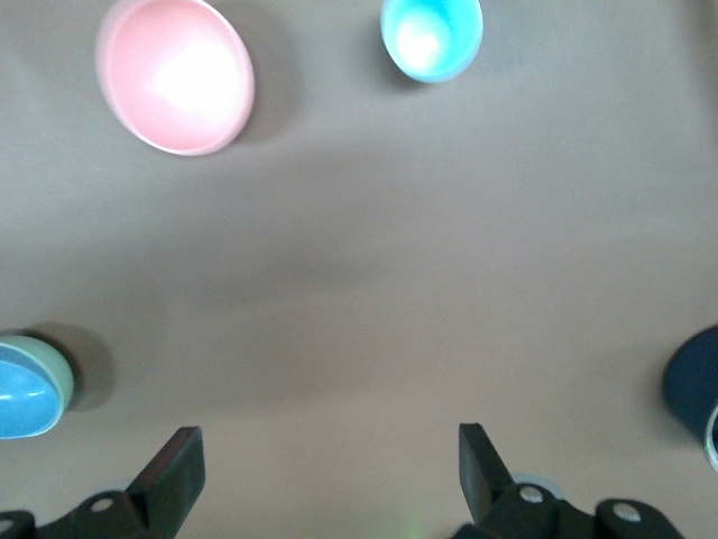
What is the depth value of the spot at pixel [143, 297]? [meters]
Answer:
About 0.525 m
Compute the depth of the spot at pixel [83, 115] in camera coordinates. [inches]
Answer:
About 17.8 in
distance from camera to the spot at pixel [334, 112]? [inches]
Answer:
About 17.3 in
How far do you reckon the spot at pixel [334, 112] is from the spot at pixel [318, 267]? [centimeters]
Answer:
About 16.9 cm
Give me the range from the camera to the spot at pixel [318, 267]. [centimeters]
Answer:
About 49.9 cm
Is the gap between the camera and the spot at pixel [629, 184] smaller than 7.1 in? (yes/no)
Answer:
No
